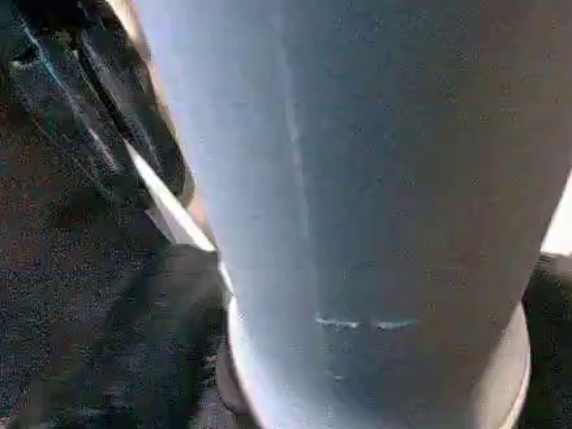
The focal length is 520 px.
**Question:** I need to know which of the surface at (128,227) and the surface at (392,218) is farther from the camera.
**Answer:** The surface at (128,227).

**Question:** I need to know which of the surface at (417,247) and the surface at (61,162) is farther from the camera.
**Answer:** The surface at (61,162).

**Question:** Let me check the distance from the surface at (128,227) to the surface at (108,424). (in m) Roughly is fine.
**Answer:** 0.14 metres.

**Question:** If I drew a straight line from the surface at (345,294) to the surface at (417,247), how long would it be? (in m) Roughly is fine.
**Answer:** 0.01 metres.

